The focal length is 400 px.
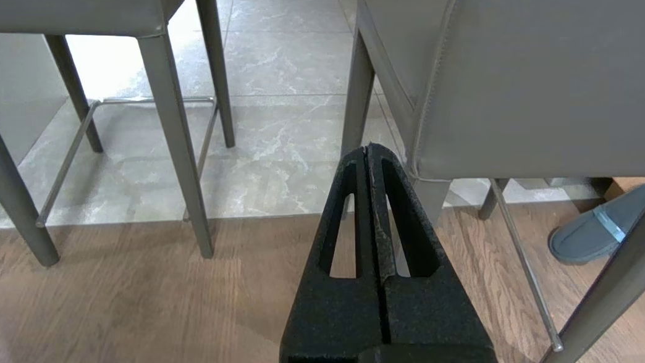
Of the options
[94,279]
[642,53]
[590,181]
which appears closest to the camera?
[642,53]

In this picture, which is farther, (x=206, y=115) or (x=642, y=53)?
(x=206, y=115)

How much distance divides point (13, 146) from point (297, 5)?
5.192ft

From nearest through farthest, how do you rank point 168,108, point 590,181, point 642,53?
point 642,53 < point 168,108 < point 590,181

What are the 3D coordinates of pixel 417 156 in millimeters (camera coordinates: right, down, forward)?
(93, -24, 384)

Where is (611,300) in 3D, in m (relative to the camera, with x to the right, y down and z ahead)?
(0.445, 0.183, 0.592)

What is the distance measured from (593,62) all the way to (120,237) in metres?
1.023

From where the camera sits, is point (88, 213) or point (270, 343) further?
point (88, 213)

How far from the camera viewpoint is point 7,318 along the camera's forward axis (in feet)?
2.747

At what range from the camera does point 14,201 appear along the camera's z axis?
794 millimetres

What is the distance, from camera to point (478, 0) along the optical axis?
0.903 feet

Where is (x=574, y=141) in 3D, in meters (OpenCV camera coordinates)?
(0.244, -0.038, 0.371)

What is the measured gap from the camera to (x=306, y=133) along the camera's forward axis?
135.2 centimetres

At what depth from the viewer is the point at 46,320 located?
83.8 cm

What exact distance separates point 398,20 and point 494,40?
0.312 meters

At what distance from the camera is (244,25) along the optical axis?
78.49 inches

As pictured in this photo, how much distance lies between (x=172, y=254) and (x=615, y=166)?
899 mm

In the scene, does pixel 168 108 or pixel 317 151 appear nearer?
pixel 168 108

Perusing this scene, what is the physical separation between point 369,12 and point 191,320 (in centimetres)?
70.1

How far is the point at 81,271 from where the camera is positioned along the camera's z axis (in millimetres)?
926

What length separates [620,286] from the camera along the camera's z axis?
0.570m

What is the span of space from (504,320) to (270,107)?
1.022 meters

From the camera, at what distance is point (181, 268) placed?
947mm
